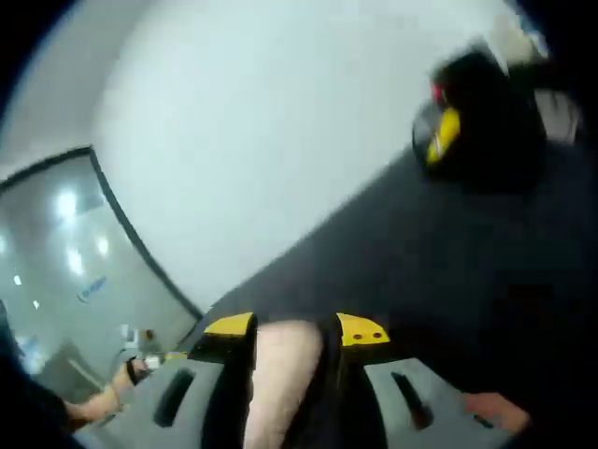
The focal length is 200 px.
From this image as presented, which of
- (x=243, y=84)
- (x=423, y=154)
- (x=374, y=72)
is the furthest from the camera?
(x=243, y=84)

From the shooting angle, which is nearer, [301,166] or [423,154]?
[423,154]

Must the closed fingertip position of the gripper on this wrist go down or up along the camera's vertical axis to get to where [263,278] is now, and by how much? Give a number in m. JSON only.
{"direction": "down", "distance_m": 0.133}

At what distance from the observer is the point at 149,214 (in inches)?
34.07

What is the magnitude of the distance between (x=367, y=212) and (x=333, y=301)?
0.792 feet

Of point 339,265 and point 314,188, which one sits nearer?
point 339,265

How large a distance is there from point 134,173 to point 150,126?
0.302 meters

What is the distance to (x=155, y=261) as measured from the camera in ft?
3.212

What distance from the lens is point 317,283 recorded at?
34.3cm

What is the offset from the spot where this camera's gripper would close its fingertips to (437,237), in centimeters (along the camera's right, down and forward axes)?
(15.3, -4.0, 6.3)

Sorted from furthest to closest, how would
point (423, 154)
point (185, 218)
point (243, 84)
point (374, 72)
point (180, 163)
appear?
point (185, 218)
point (180, 163)
point (243, 84)
point (374, 72)
point (423, 154)

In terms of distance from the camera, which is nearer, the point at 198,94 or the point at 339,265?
the point at 339,265

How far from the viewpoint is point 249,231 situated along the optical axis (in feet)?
2.508

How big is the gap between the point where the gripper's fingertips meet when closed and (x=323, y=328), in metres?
0.122

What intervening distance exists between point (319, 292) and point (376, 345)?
9.65 inches

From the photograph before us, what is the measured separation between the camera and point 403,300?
0.164 metres

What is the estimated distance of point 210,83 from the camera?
574 mm

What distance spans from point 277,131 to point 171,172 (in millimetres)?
533

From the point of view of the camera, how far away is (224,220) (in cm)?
77.0

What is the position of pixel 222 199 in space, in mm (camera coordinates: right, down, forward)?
(-299, -96, 739)

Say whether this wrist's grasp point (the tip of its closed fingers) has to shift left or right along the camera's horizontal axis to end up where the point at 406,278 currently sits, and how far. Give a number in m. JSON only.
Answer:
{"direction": "right", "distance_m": 0.107}

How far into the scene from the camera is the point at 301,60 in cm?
49.6

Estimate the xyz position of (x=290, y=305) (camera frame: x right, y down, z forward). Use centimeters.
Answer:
(-1.5, 15.2, 34.7)

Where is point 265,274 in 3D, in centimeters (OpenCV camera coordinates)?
(-11.5, 18.0, 68.1)

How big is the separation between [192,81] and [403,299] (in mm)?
956

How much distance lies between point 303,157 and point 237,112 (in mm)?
297

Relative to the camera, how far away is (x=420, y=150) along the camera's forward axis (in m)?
0.302
